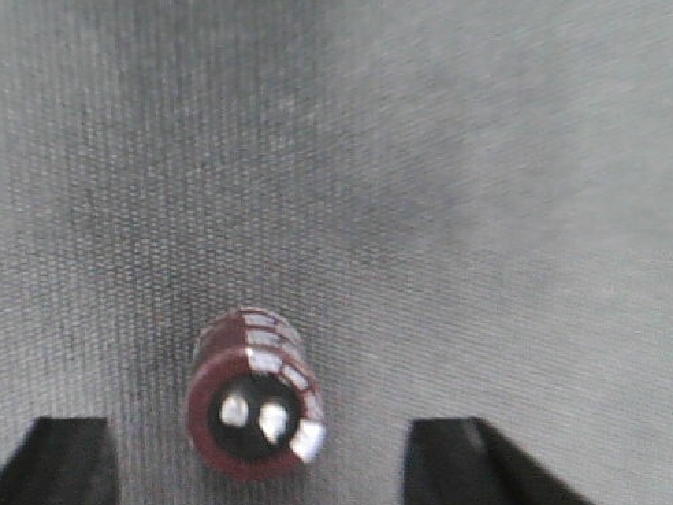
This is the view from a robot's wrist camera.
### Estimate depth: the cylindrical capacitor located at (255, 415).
122 mm

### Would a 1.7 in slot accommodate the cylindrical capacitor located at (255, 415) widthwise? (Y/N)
Y

